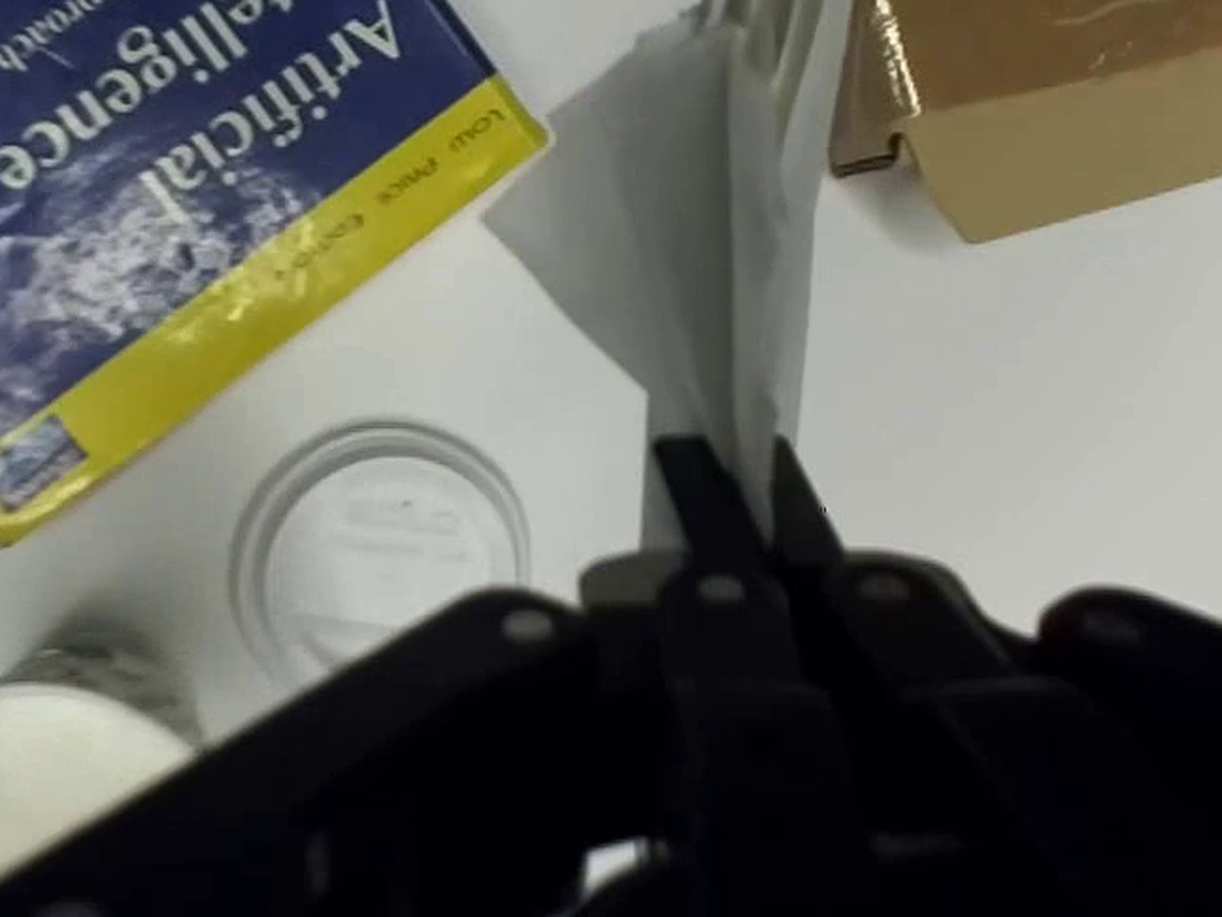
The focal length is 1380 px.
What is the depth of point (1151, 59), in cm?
40.3
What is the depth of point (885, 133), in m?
0.40
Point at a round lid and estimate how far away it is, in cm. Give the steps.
Pixel: (383, 531)
Opposite edges: (235, 599), (499, 473)
Size in the image = √((499 - 235)² + (599 - 473)²) = 293 px
True size ≈ 8.7 cm
Distance = focal length · true size / size in the image = 1380 · 8.7 / 293 = 41.0 cm
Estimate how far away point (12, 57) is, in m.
0.36
